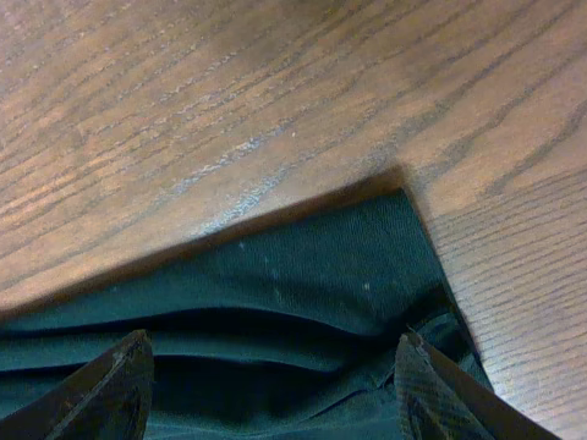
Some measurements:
**Question:** In this picture, how far from the camera is the spot at (341, 191) (centimeters)?
**Answer:** around 18.8 centimeters

**Question:** From this vantage point, how far off is the spot at (477, 390) (centimeters)?
**Answer:** around 6.9 centimeters

**Question:** What's the depth to the spot at (71, 45) (centimeters)?
**Answer:** around 18.2 centimeters

**Question:** How far does the camera sit from the spot at (191, 234) (centimeters)?
**Answer:** around 20.1 centimeters

**Question:** Please report the distance between the lens and the spot at (278, 148). Report lengths in centimeters.
**Answer:** around 18.6 centimeters

**Question:** does the spot at (192, 274) sit further than 12 centimeters away from the lens
True or false?
**Answer:** true

